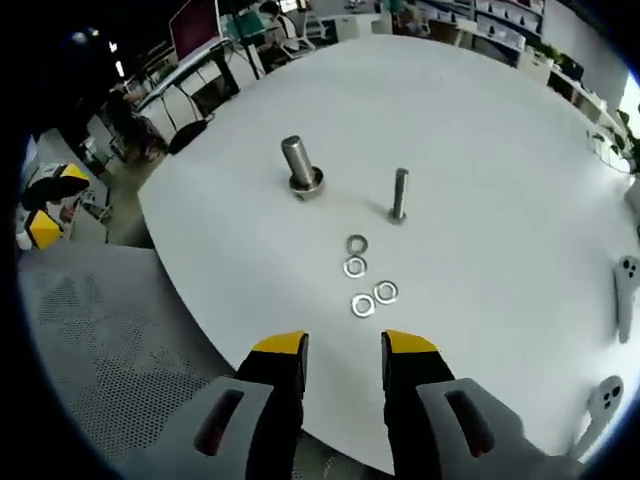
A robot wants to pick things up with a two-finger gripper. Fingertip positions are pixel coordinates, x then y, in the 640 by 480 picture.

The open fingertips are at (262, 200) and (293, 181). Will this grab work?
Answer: No

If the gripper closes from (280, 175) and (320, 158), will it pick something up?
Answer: Yes

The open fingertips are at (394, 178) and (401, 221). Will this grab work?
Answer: Yes

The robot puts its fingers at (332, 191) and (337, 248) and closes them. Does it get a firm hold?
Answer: No

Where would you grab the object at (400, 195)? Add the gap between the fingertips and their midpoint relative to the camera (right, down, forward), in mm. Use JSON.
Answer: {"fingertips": [[364, 193], [432, 203]], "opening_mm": 56, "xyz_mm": [50, -34, 161]}

